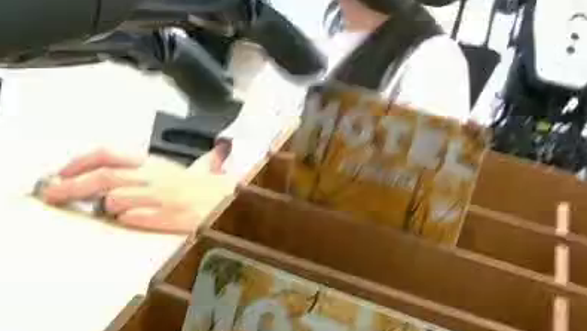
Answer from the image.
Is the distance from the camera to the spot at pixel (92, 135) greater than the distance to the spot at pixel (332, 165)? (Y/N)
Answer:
Y
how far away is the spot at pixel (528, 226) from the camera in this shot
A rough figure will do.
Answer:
It's about 20 centimeters away.
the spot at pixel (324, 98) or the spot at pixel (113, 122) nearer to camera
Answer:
The spot at pixel (324, 98) sits closer.
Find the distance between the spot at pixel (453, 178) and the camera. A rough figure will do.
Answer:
The depth is 18 centimeters.
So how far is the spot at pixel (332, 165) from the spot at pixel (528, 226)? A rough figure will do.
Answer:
6 centimeters or so.
